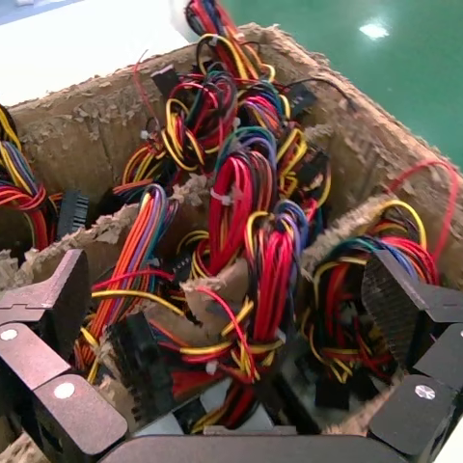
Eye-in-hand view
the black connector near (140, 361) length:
5.5 centimetres.
